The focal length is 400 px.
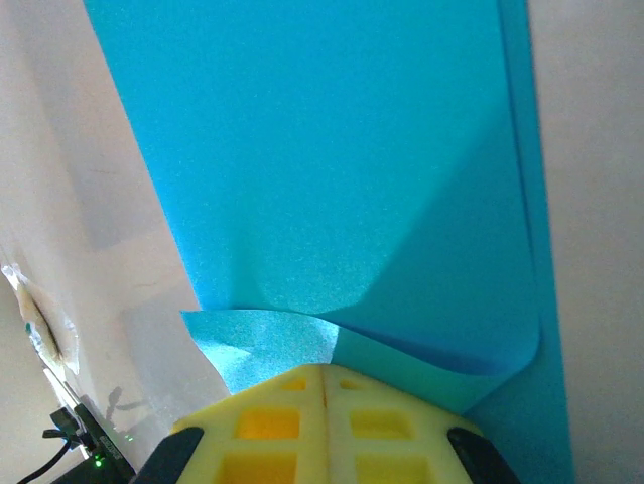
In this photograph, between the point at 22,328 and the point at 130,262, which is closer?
the point at 130,262

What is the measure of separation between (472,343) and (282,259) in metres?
0.04

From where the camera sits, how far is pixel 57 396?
0.60m

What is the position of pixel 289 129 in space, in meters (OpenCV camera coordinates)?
(-0.006, -0.020, 0.072)

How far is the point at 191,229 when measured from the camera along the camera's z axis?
11.1cm

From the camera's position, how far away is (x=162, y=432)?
23.2 centimetres

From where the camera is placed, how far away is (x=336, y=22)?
2.32 inches

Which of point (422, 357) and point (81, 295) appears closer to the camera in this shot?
point (422, 357)

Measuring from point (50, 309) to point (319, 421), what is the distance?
0.38m

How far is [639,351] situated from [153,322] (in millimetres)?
164

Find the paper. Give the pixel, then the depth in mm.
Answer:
[333, 182], 70 mm

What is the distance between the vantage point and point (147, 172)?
119mm

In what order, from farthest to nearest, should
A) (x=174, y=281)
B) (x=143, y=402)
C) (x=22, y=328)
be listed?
(x=22, y=328) > (x=143, y=402) > (x=174, y=281)

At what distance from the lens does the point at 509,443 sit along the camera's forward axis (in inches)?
2.56

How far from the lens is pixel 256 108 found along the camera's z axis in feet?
0.25

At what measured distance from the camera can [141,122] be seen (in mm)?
108

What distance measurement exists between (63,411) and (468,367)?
0.61 m

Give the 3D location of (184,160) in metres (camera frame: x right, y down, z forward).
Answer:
(-0.035, -0.020, 0.099)
